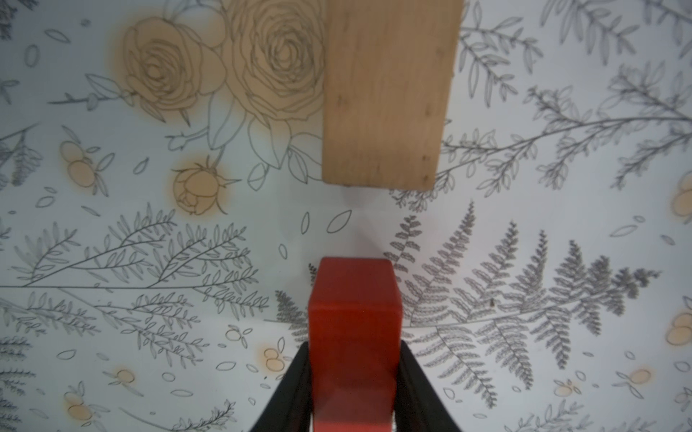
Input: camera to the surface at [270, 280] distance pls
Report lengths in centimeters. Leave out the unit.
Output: 10
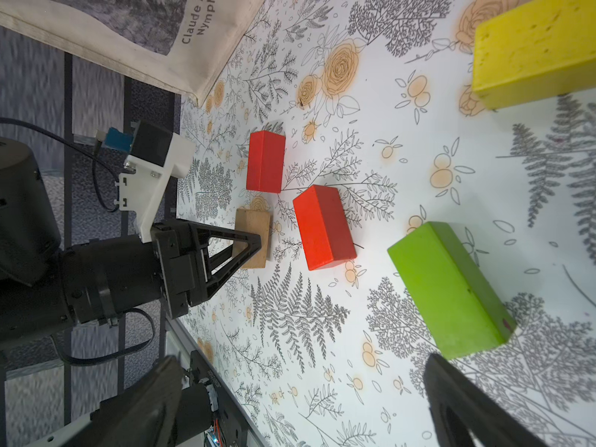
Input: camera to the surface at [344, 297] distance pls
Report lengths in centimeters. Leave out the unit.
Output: 21
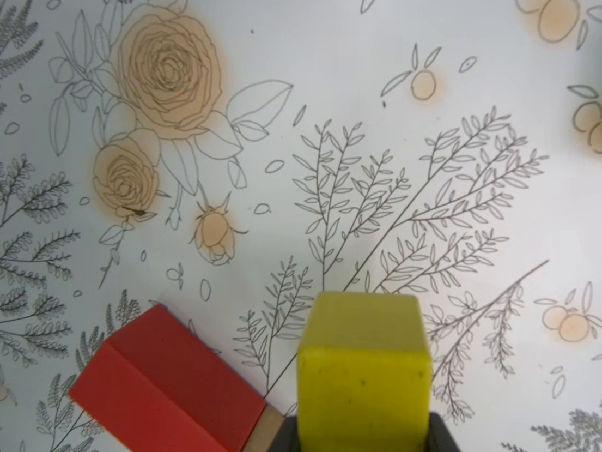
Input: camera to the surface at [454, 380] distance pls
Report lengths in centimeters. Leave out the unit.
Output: 13
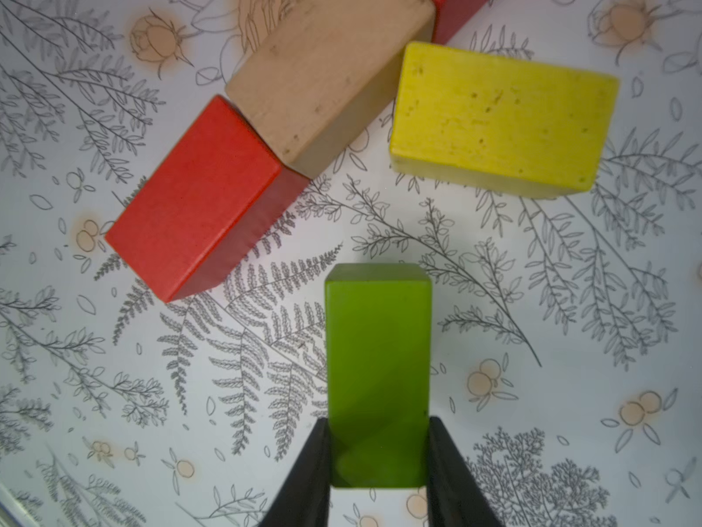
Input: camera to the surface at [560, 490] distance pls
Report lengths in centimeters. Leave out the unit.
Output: 12
